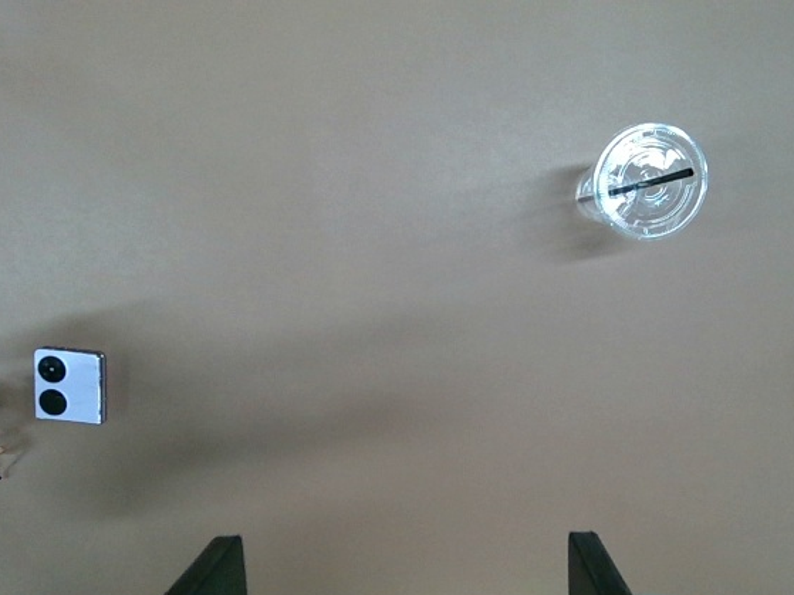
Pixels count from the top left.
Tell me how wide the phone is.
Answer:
8cm
